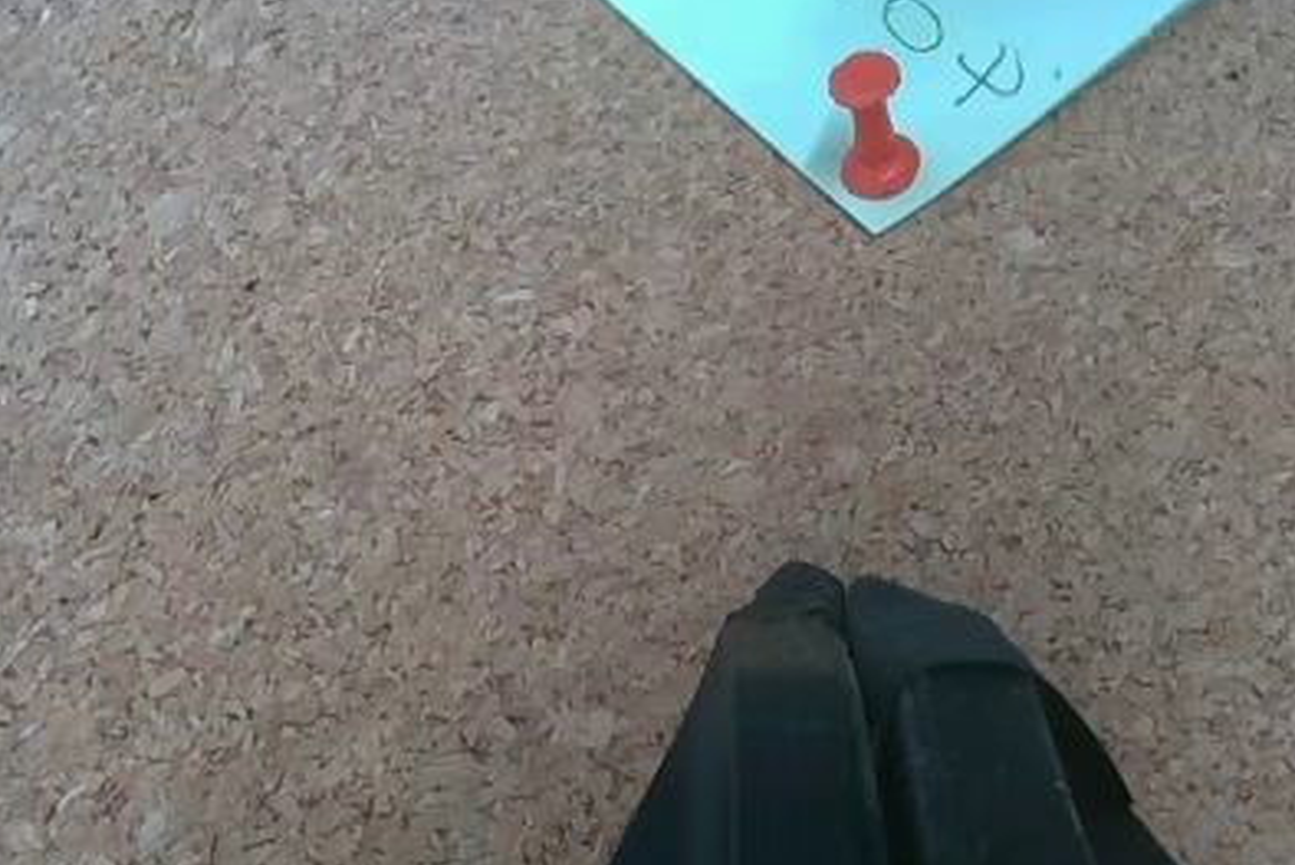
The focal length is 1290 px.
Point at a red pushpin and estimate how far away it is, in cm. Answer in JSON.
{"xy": [869, 120], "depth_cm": 12.0}
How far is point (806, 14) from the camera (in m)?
0.140
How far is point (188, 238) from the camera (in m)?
0.131
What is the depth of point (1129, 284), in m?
0.120
